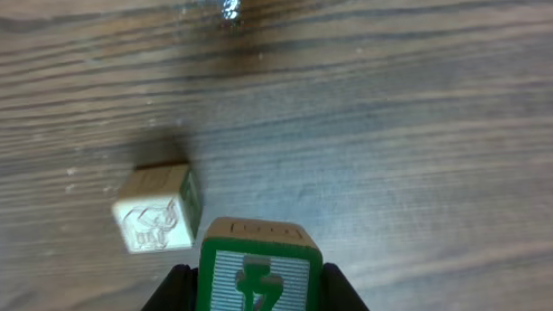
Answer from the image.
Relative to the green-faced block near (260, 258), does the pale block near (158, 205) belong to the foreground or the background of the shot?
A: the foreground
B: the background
B
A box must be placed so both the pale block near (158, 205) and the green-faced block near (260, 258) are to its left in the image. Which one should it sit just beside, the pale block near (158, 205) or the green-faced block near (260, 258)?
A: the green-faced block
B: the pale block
A
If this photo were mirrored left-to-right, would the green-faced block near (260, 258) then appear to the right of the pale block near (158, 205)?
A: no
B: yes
A
